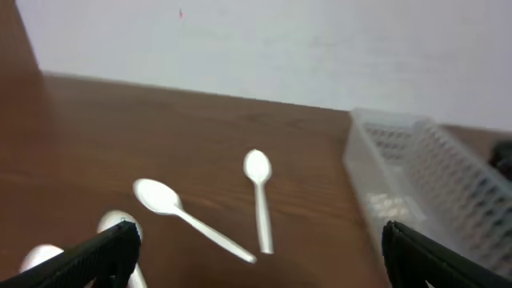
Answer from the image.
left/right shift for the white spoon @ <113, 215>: left: 6 inches
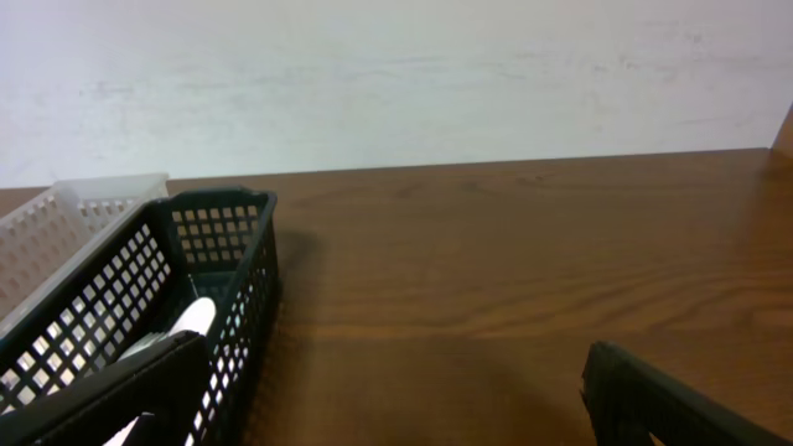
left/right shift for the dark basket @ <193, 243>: left: 8 inches
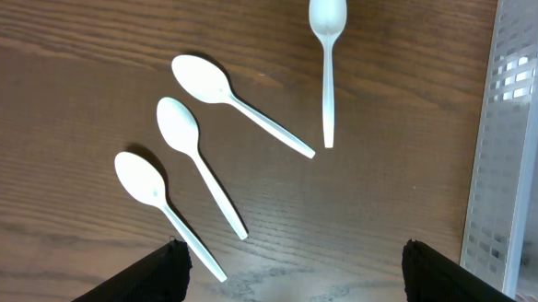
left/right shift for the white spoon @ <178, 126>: left: 5 inches
